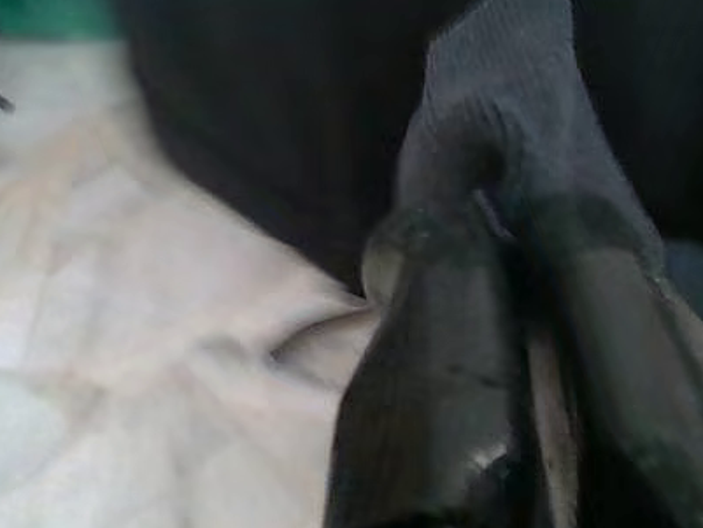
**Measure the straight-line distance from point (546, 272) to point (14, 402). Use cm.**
110.9

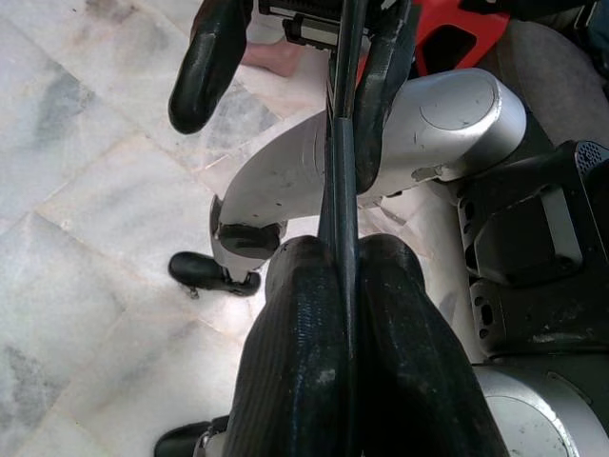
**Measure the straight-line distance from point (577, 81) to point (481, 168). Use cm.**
92.3

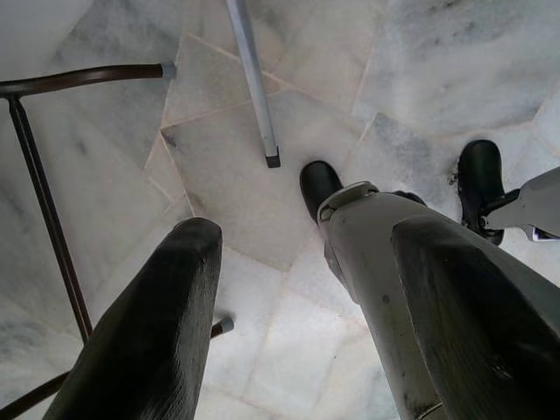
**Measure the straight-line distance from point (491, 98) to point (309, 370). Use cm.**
60.5

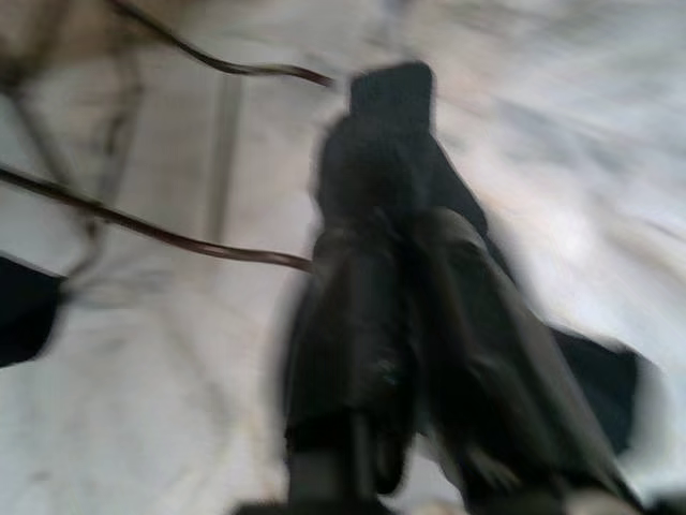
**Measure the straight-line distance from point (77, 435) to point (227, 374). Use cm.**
31.8

